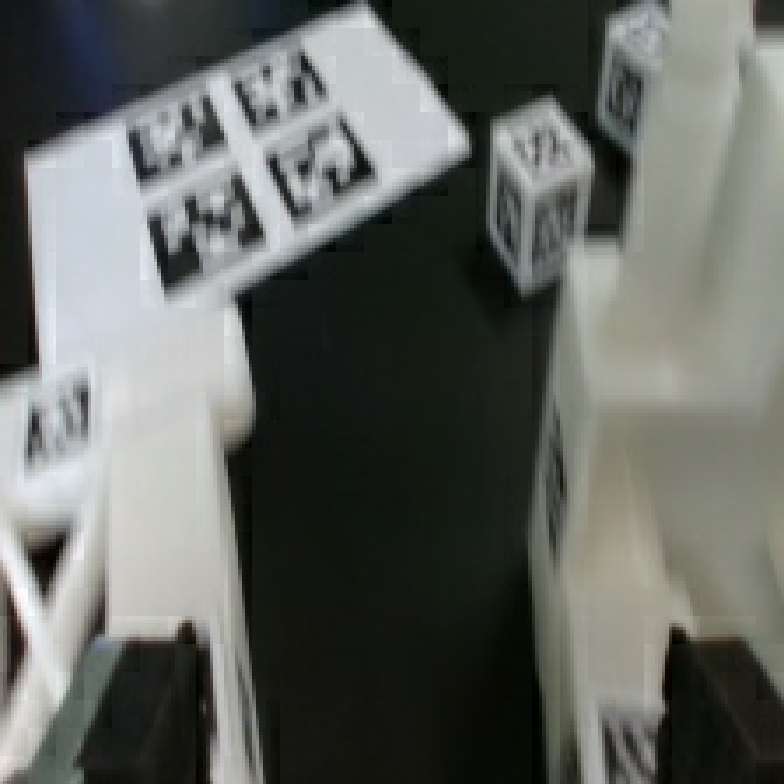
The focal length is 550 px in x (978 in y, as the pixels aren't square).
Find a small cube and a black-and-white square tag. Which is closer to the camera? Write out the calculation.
Small cube: at (540, 166), depth ≈ 22.6 cm
Black-and-white square tag: at (320, 166), depth ≈ 29.0 cm
Depths: 22.6 < 29.0
Answer: small cube
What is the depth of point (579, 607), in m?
0.136
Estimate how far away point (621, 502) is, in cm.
13.9
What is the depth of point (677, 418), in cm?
12.7
